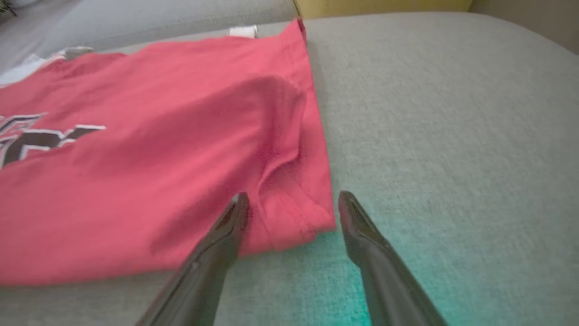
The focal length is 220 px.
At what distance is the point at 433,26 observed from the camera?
9.79 inches

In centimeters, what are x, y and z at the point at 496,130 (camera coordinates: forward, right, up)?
(14.3, 13.7, 3.3)

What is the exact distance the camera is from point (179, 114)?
12.1cm

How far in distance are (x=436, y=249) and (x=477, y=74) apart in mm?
169

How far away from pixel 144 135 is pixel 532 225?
209 mm

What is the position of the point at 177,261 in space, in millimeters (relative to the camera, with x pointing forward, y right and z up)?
(95, -48, -35)

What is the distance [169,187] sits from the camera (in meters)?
0.113

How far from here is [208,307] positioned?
6.5cm

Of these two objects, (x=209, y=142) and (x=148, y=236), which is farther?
(x=209, y=142)

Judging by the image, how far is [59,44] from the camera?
1.341ft

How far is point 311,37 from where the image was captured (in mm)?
232

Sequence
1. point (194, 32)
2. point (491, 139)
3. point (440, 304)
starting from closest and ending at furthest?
point (440, 304), point (491, 139), point (194, 32)

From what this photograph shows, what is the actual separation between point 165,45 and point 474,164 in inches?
10.87

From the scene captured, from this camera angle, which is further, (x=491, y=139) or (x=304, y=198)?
(x=491, y=139)

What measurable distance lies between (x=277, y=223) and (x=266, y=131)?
0.050 metres

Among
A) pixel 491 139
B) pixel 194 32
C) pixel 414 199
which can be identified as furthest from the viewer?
pixel 194 32

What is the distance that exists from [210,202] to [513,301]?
143 mm

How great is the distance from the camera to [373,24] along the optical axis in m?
0.254

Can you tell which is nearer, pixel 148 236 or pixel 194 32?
pixel 148 236

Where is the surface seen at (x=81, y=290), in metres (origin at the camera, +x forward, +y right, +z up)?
(0.101, -0.098, -0.052)

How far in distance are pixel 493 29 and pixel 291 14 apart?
1.161 ft

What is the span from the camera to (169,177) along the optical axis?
11.8 cm

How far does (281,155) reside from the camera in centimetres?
12.0
